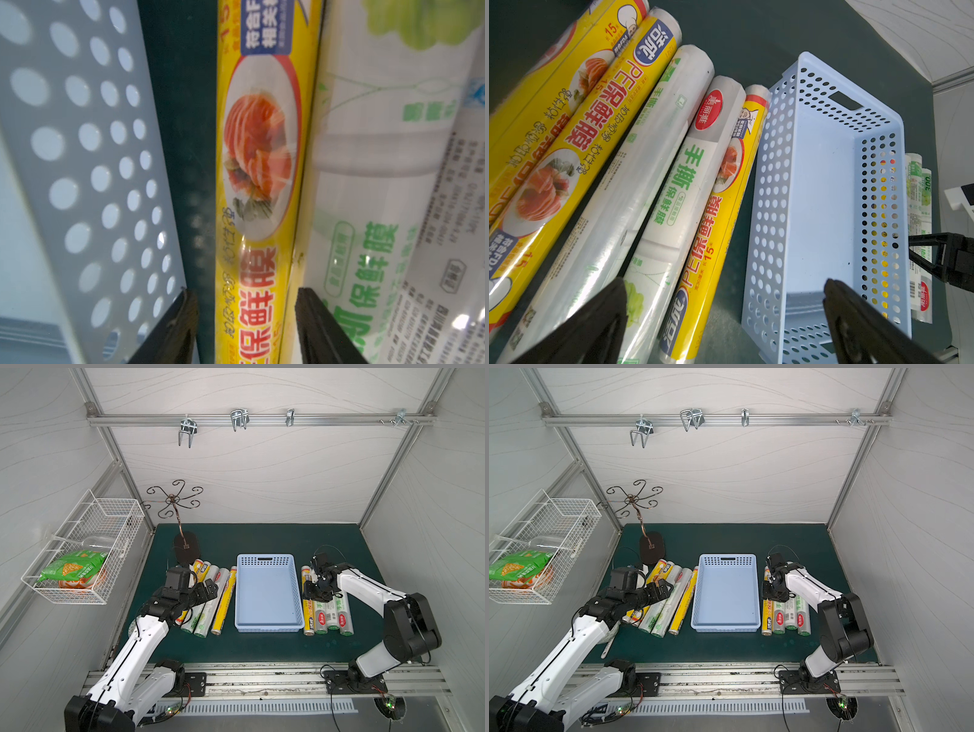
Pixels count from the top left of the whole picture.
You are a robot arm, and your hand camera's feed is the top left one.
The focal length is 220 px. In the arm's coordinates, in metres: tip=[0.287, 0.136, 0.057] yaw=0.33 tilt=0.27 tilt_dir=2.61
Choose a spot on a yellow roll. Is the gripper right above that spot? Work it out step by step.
Yellow roll: at (261, 154)
Spot straight below the gripper: (242, 297)
Gap right in the image ≈ 0.006 m
Gap up in the image ≈ 0.061 m
Image right, in the arm's axes = (cos(yaw), sin(yaw)) = (cos(0.33), sin(0.33)) = (0.946, 0.324)
Image up, in the arm's axes = (-sin(yaw), cos(yaw)) = (-0.324, 0.946)
Move = gap right × image right + gap up × image up = 0.006 × (0.946, 0.324) + 0.061 × (-0.324, 0.946) = (-0.014, 0.060) m
Target = tip + move = (0.287, 0.136) + (-0.014, 0.060) = (0.273, 0.196) m
Distance to move = √((-0.014)² + 0.060²) = 0.062 m
Lined up (within 0.02 m)? 0.062 ≥ 0.02, so no
